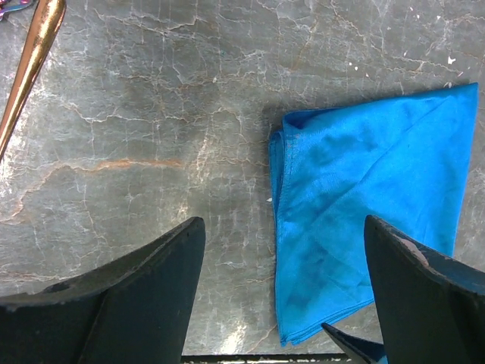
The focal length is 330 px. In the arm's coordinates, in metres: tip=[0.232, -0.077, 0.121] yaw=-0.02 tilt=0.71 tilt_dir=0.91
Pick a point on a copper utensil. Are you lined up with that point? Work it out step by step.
Copper utensil: at (35, 45)
Going straight down, the gripper lands at: (213, 164)
Gap right in the picture ≈ -0.094 m
Gap up in the picture ≈ 0.080 m
Picture right, in the arm's axes = (cos(yaw), sin(yaw)) = (cos(-0.02), sin(-0.02)) = (1.000, -0.020)
Picture up, in the arm's axes = (-sin(yaw), cos(yaw)) = (0.020, 1.000)
Move = gap right × picture right + gap up × picture up = -0.094 × (1.000, -0.020) + 0.080 × (0.020, 1.000) = (-0.092, 0.082) m
New position = tip + move = (0.232, -0.077) + (-0.092, 0.082) = (0.140, 0.005) m
Distance to move = √((-0.092)² + 0.082²) = 0.123 m
Lined up (within 0.02 m)? 0.123 ≥ 0.02, so no
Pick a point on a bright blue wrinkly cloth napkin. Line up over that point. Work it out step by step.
Bright blue wrinkly cloth napkin: at (370, 158)
Going straight down, the gripper lands at: (213, 164)
Gap right in the picture ≈ 0.145 m
Gap up in the picture ≈ -0.012 m
Picture right, in the arm's axes = (cos(yaw), sin(yaw)) = (cos(-0.02), sin(-0.02)) = (1.000, -0.020)
Picture up, in the arm's axes = (-sin(yaw), cos(yaw)) = (0.020, 1.000)
Move = gap right × picture right + gap up × picture up = 0.145 × (1.000, -0.020) + (-0.012) × (0.020, 1.000) = (0.145, -0.015) m
New position = tip + move = (0.232, -0.077) + (0.145, -0.015) = (0.377, -0.092) m
Distance to move = √(0.145² + (-0.015)²) = 0.146 m
Lined up before the move (within 0.02 m)? 0.146 ≥ 0.02, so no
